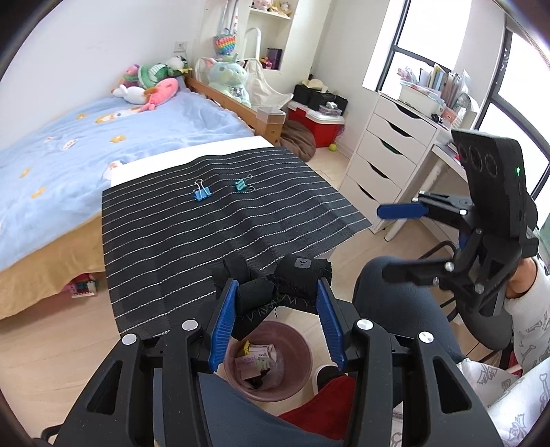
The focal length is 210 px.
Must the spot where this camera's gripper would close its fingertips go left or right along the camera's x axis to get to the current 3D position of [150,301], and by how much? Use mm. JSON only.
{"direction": "left", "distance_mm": 147}

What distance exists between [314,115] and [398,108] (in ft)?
2.663

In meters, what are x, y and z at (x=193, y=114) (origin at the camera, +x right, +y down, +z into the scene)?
(-0.345, -0.489, 0.724)

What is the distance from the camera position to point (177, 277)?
0.233 m

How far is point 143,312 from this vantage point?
19.4 centimetres

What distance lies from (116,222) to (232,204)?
0.643 ft

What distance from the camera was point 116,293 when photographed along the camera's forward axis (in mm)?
197

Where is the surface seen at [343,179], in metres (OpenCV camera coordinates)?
(0.386, -0.314, 1.167)

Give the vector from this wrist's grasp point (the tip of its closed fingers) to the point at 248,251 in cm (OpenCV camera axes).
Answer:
(-3.9, -1.1, 14.8)

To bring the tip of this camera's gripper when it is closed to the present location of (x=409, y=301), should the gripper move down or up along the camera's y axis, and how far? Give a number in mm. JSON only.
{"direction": "down", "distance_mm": 72}

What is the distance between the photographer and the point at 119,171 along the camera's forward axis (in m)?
0.344

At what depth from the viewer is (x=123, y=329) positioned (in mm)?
173

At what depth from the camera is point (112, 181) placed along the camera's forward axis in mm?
320

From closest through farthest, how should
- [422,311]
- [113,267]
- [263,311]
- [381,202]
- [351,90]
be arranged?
[263,311]
[113,267]
[422,311]
[381,202]
[351,90]

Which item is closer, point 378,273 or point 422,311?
point 422,311

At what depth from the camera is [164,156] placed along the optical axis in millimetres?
399

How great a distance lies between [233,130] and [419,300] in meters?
0.627

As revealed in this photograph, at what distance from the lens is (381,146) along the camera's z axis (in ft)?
2.916

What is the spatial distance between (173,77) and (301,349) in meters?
1.547

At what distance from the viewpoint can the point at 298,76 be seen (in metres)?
1.428

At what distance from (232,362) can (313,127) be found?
1.593 meters

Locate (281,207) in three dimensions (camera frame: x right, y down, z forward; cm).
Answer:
(0.6, -4.2, 34.9)

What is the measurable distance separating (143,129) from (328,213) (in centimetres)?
76.6

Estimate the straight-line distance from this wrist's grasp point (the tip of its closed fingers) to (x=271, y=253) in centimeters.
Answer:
15.1

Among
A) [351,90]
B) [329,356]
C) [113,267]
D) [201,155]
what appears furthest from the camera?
[351,90]

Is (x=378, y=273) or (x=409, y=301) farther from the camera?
(x=378, y=273)

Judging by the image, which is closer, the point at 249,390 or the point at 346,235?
the point at 346,235
